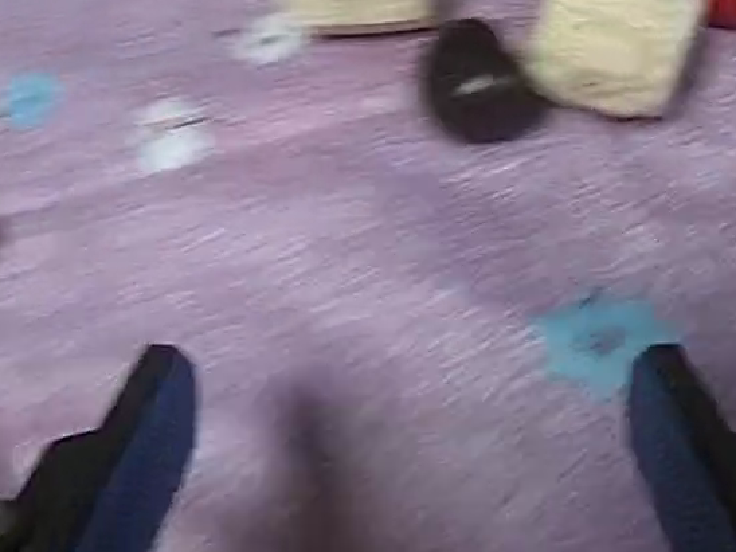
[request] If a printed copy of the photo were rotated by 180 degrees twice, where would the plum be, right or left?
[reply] right
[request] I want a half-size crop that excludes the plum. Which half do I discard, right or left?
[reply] right
